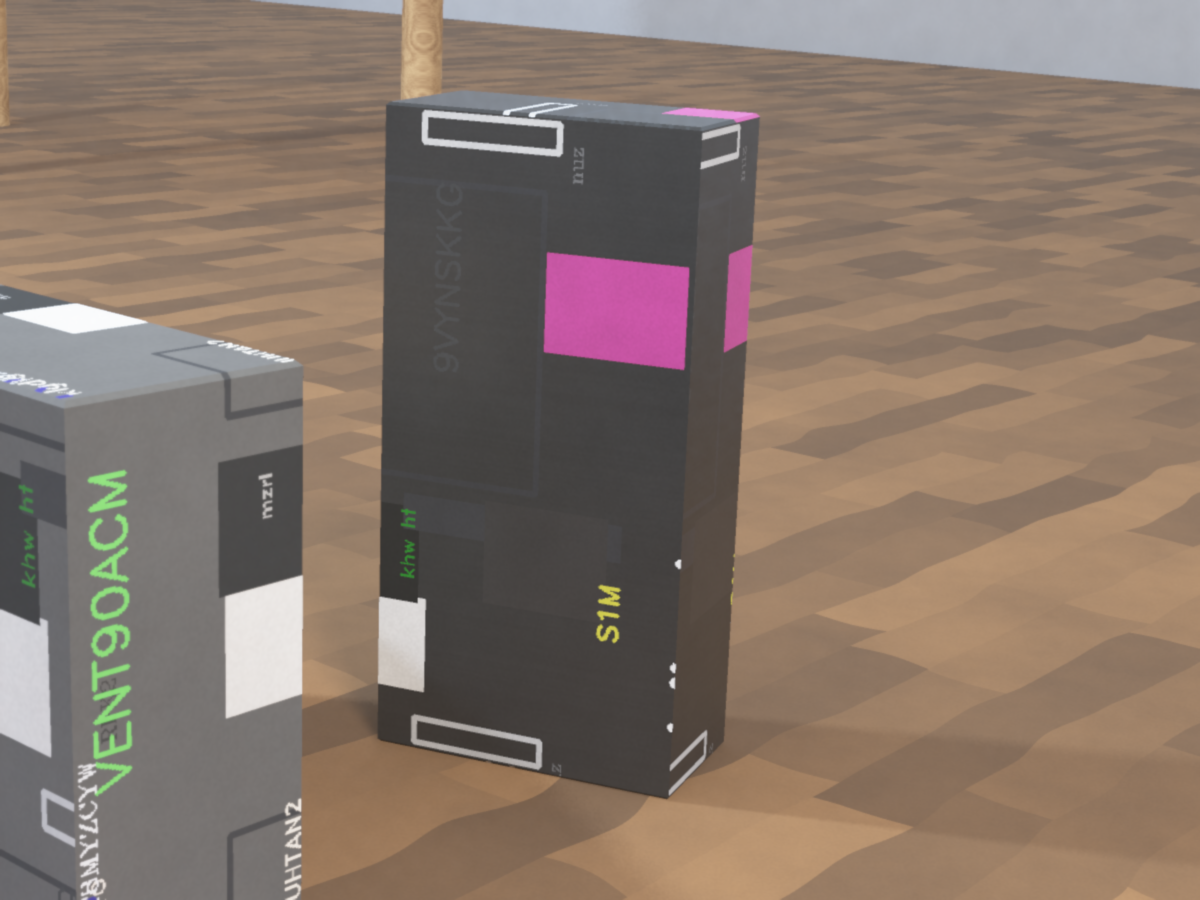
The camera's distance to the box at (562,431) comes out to 54.0 cm.
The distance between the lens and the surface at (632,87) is 255.5 cm.
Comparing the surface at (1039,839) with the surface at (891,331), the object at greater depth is the surface at (891,331).
